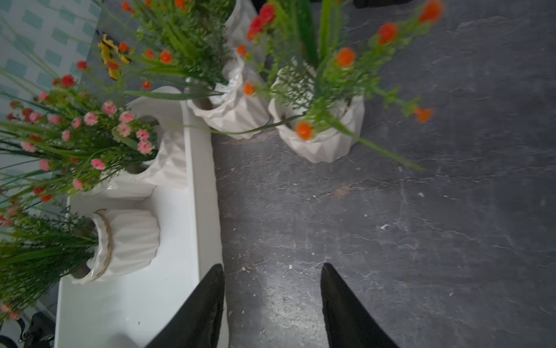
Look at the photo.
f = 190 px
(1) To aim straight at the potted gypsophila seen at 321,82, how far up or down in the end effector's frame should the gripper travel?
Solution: up by 7.9cm
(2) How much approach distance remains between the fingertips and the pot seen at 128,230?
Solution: approx. 14.6cm
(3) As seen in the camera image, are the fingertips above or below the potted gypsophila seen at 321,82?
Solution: below
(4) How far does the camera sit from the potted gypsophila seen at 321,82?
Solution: approx. 11.7cm
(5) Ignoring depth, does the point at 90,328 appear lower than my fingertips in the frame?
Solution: yes
